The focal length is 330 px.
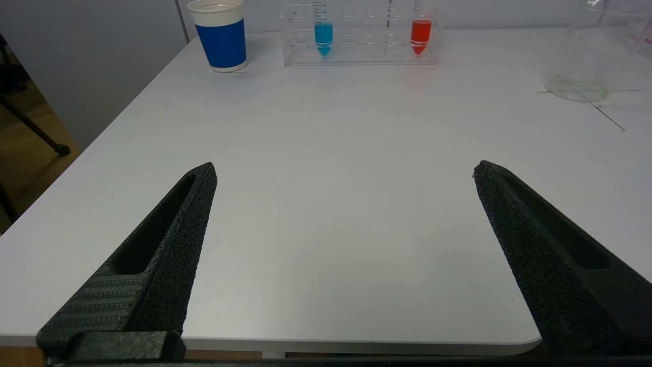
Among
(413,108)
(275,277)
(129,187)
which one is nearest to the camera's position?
(275,277)

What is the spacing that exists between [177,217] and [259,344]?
0.15 m

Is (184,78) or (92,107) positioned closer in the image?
(184,78)

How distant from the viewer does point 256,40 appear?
2.063ft

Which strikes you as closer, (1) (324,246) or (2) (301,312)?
(2) (301,312)

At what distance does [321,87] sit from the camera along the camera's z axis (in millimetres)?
467

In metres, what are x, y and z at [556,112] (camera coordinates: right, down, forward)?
(0.287, -0.084, 0.399)

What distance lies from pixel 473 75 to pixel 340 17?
0.966 ft

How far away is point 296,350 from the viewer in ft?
0.69

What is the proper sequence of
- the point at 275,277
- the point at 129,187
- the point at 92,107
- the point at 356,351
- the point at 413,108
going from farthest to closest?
the point at 92,107 → the point at 413,108 → the point at 129,187 → the point at 275,277 → the point at 356,351

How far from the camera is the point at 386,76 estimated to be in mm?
489

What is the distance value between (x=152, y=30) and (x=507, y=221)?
2.641ft

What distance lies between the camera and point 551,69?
492mm

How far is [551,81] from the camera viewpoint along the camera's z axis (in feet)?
1.46

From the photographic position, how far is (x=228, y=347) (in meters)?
0.21

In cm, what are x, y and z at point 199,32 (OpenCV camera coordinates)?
(-18.0, -21.8, 48.0)

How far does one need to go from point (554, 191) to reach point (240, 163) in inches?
11.92

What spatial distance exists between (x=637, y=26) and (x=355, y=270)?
16.55 inches

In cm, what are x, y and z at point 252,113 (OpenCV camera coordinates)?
(-9.0, -8.6, 41.9)

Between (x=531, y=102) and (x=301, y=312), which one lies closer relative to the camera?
(x=301, y=312)

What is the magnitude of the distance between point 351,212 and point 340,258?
0.159 feet

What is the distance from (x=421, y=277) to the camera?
237 millimetres

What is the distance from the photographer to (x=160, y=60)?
748mm
